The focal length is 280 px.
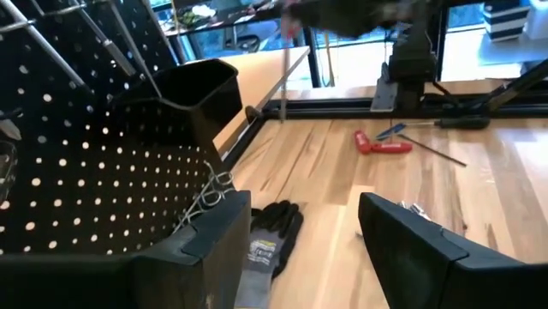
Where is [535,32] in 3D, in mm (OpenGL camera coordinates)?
(2079, 1001, -2205)

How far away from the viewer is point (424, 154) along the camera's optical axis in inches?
20.68

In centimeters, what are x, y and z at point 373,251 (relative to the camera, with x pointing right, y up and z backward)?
(3.3, -3.1, -9.2)

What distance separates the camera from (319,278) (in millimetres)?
382

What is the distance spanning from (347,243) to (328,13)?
1.023ft

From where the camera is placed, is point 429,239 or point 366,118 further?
point 366,118

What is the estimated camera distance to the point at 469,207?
1.352ft

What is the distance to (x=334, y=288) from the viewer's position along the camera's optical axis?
36.7 cm

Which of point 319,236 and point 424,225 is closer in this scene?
point 424,225

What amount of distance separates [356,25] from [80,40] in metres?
0.264

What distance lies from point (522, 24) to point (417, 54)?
2.610 m

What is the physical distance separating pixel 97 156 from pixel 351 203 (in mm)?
375

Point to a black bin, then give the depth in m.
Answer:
(198,86), 0.324 m

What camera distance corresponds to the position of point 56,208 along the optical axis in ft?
0.807

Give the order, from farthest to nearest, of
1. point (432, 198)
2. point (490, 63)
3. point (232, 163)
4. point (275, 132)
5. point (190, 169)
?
point (490, 63)
point (275, 132)
point (232, 163)
point (432, 198)
point (190, 169)

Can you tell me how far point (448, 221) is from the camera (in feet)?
1.323

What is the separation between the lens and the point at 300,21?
0.269 metres

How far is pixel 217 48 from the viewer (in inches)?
127.65
